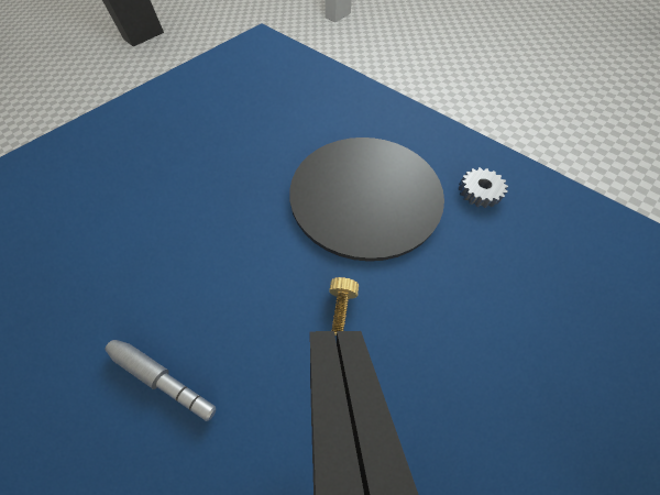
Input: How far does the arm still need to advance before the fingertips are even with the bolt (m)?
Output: 0.043 meters
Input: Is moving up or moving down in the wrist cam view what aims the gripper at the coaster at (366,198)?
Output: Up
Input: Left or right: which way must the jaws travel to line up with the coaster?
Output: Right
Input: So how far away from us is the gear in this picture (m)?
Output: 0.175 meters
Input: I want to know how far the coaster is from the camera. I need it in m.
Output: 0.174 meters
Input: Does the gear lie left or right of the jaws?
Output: Right
